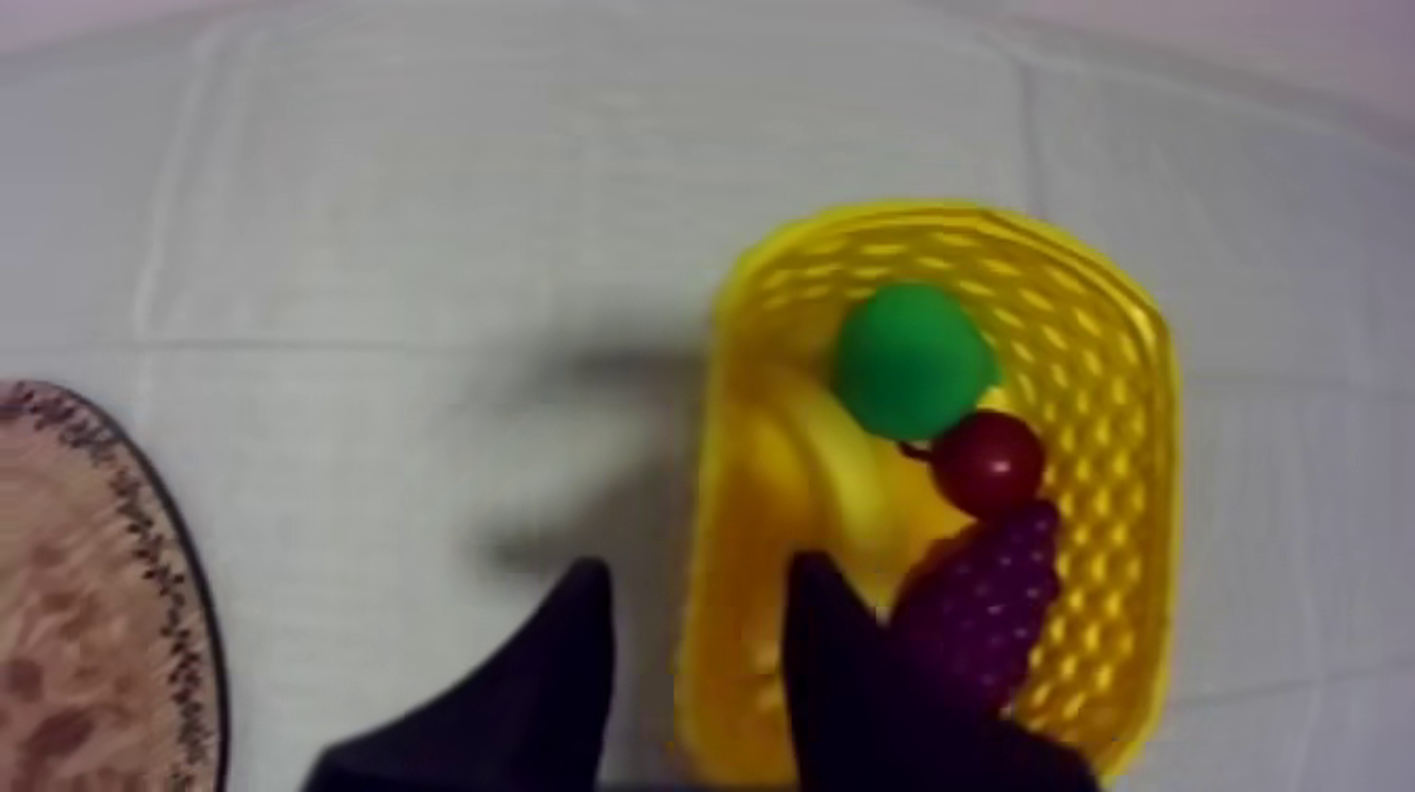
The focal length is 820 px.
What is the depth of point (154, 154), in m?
0.351
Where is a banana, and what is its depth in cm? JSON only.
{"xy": [828, 468], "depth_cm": 32.8}
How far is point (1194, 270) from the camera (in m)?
0.393
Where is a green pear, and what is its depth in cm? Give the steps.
Location: (908, 359)
Opposite edges: (858, 304), (958, 420)
Span in pixels = √((958 − 858)² + (420 − 304)²) = 153 px
Actual span ≈ 6.2 cm
Depth = focal length × actual span / span in pixels = 820 × 6.2 / 153 = 33.2 cm
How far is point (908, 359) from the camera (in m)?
0.311
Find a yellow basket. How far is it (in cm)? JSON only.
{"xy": [1117, 338], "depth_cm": 29.7}
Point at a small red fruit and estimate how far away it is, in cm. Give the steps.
Location: (990, 462)
Opposite edges: (937, 487), (1037, 437)
Span in pixels = √((1037 − 937)² + (487 − 437)²) = 112 px
Actual span ≈ 4.7 cm
Depth = focal length × actual span / span in pixels = 820 × 4.7 / 112 = 34.4 cm
